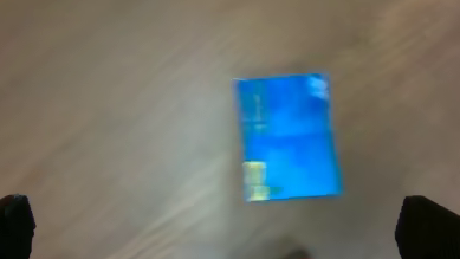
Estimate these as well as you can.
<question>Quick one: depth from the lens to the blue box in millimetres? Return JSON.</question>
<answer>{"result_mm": 353}</answer>
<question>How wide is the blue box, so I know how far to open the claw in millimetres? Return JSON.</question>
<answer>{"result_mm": 84}</answer>
